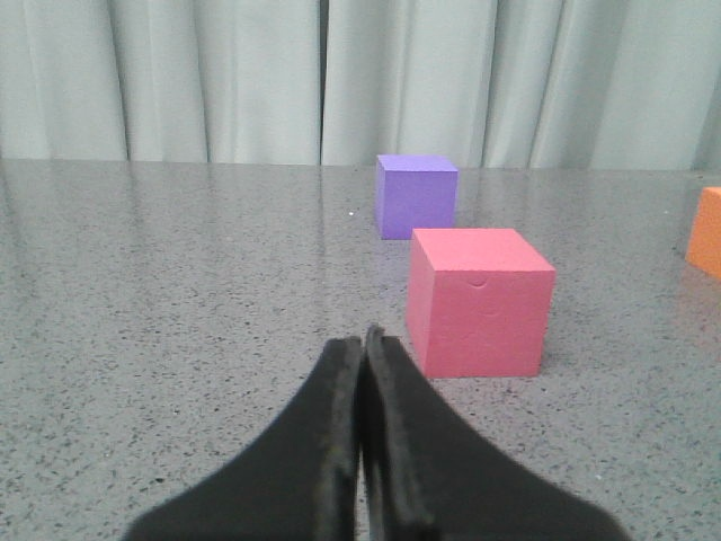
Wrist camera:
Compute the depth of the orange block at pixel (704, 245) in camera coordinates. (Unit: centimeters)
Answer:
42.6
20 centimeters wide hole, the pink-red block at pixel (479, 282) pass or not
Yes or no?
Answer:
yes
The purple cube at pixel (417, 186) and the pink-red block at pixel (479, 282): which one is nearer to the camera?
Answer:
pink-red block
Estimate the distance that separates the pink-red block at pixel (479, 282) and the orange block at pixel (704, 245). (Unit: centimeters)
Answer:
26.1
